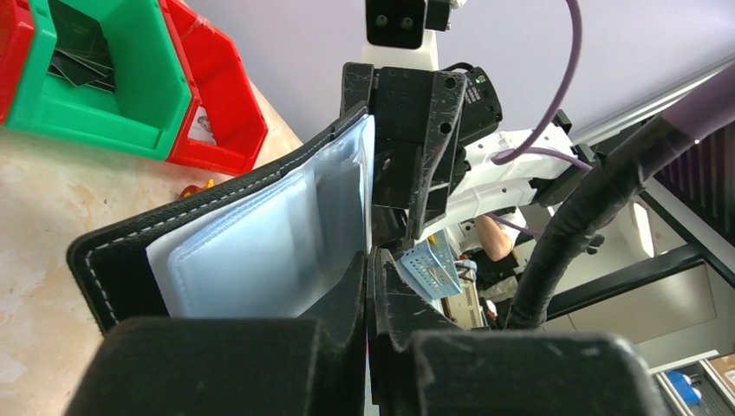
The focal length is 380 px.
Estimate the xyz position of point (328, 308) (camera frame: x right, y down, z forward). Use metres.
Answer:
(-0.011, 0.023, 0.087)

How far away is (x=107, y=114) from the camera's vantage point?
29.0 cm

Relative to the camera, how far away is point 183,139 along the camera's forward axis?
355mm

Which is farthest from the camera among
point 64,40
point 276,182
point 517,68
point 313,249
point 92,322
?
point 517,68

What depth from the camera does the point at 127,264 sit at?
8.2 cm

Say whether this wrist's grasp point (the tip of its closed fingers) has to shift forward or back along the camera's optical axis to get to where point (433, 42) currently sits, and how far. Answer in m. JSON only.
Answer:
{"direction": "forward", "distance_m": 0.125}

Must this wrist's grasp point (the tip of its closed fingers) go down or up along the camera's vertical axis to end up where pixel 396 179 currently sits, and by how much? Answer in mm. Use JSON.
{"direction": "up", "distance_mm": 39}

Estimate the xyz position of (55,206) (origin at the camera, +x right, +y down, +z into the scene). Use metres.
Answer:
(-0.233, -0.001, 0.270)

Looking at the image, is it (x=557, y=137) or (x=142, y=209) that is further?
(x=557, y=137)

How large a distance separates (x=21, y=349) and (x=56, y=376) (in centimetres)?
2.5

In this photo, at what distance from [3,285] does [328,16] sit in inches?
23.91

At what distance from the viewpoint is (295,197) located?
0.390 feet

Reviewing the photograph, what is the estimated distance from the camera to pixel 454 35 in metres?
0.687

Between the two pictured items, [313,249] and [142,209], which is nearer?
[313,249]

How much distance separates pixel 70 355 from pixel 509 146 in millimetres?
453

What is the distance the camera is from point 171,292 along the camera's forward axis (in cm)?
8.8

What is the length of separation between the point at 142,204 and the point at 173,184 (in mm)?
50

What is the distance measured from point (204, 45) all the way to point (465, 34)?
45.9 centimetres

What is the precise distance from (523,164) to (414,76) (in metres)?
0.260

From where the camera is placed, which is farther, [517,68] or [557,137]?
[517,68]

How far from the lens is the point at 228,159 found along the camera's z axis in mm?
422

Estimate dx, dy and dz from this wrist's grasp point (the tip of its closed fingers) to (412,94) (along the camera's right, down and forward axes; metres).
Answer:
(0.026, -0.097, 0.107)

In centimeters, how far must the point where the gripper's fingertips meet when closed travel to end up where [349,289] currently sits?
5.0

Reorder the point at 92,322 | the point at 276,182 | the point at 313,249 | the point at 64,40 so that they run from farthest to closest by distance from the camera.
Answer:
the point at 64,40, the point at 92,322, the point at 313,249, the point at 276,182

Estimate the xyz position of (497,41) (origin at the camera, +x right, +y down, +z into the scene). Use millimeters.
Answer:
(234, -314, 701)

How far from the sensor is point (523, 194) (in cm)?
53.6

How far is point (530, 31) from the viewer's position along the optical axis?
2.279ft
